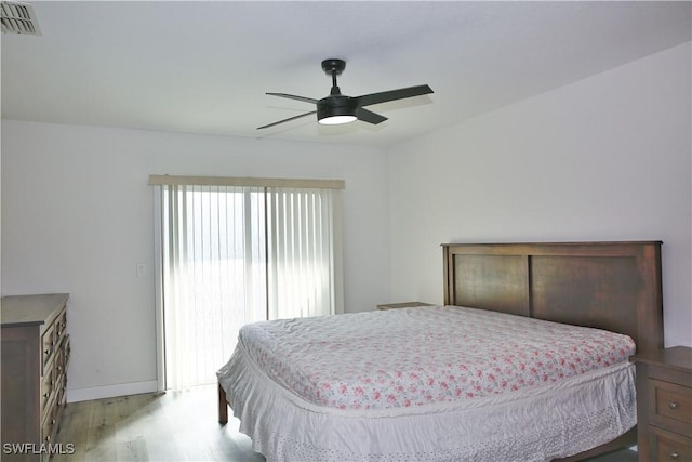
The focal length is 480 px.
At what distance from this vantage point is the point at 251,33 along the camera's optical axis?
2.39 meters

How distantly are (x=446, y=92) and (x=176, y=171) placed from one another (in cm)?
257

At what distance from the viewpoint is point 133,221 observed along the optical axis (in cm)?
437

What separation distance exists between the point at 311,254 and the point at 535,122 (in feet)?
8.14

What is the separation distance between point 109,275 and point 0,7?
267 cm

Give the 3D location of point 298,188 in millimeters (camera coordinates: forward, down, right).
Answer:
(4926, -431, -481)

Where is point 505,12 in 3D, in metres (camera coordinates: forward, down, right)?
(2.23, -1.01, 0.74)

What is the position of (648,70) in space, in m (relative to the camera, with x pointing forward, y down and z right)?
(2.86, -0.95, 1.79)

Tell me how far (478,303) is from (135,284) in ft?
9.98

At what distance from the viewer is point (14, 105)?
3.54 metres

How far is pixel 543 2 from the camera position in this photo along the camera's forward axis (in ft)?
7.05

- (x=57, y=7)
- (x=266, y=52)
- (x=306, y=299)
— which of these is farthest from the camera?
(x=306, y=299)

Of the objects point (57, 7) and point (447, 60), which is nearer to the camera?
point (57, 7)

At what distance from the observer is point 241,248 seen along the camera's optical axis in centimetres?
470

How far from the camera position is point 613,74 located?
3053 millimetres

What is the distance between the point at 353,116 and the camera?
2709 millimetres

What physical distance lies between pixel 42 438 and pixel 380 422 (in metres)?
2.01

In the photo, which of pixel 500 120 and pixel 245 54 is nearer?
pixel 245 54

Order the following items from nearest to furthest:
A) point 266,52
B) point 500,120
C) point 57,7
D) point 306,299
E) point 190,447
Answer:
point 57,7 < point 266,52 < point 190,447 < point 500,120 < point 306,299

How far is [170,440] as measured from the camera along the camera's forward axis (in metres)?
3.27

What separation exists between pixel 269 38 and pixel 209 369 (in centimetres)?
322

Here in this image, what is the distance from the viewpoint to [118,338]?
4289mm

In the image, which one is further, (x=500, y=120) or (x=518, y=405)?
(x=500, y=120)
